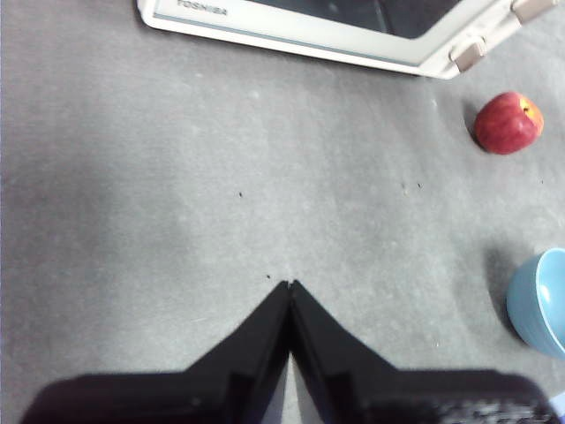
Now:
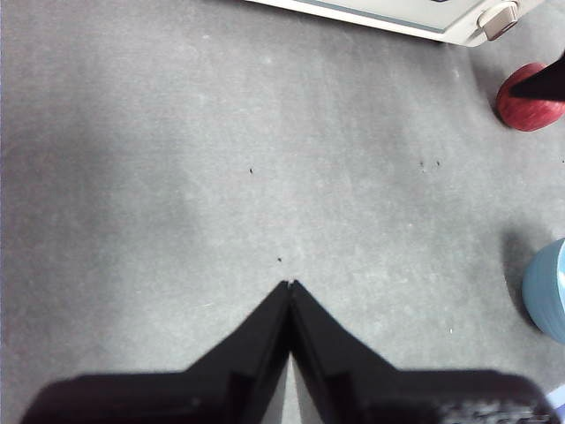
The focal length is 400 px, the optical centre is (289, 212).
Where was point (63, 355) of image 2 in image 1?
[63, 367]
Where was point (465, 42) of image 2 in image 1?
[440, 74]
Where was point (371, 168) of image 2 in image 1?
[354, 190]
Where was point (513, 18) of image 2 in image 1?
[480, 53]
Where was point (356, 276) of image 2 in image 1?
[342, 293]
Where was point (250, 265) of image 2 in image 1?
[240, 282]
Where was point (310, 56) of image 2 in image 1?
[295, 90]
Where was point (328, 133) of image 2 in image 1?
[313, 159]
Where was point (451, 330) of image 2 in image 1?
[437, 344]
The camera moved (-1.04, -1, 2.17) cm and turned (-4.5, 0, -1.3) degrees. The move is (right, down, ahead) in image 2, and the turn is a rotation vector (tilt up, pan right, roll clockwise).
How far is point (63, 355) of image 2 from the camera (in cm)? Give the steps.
In image 1: (63, 367)
Lens distortion: small
Corrected for the turn = (63, 367) rotated by (4.5, 0, 1.3) degrees = (66, 327)
Parallax in y = 327 − 355 = -28 px
Pixels from centre = 327 − 212 = 115 px
Depth = (focal length × move down − pixels from centre × move ahead) / parallax = (400 × (-1) − 115 × 2.17) / (-28) = (-400 − 249.55) / (-28) = -649.55 / (-28) = 23.2 cm
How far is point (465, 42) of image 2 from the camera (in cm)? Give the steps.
In image 1: (440, 74)
Lens distortion: small
Corrected for the turn = (440, 74) rotated by (4.5, 0, 1.3) degrees = (448, 41)
Parallax in x = 448 − 465 = -17 px
Pixels from centre = 448 − 289 = 159 px
Depth = (focal length × move right − pixels from centre × move ahead) / parallax = (400 × (-1.04) − 159 × 2.17) / (-17) = (-416 − 345.03) / (-17) = -761.03 / (-17) = 44.8 cm
